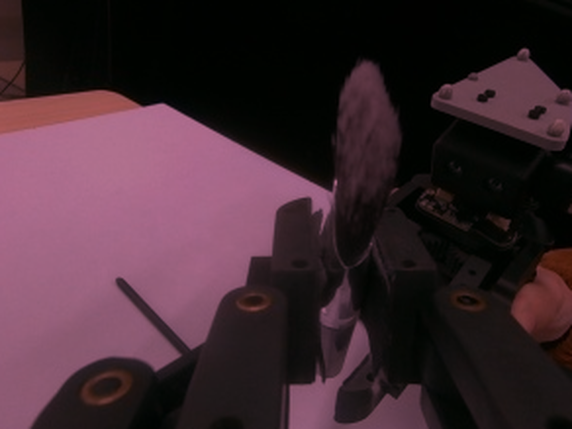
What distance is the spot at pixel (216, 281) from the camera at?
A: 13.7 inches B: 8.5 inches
A: 13.7 inches

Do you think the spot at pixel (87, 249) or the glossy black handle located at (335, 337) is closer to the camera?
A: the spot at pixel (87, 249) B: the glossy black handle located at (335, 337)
B: the glossy black handle located at (335, 337)

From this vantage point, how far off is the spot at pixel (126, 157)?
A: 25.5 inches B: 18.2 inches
B: 18.2 inches

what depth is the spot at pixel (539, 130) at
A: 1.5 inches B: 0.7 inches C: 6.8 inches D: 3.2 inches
C: 6.8 inches

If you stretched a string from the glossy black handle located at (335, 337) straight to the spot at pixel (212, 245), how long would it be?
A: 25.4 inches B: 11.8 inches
B: 11.8 inches

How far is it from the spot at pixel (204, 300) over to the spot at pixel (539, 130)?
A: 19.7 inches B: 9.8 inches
B: 9.8 inches

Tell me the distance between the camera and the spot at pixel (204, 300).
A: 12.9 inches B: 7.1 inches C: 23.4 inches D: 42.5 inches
A: 12.9 inches

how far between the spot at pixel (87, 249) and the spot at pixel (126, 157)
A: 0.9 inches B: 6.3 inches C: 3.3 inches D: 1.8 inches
B: 6.3 inches

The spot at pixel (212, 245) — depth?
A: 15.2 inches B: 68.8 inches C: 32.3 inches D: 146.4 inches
A: 15.2 inches

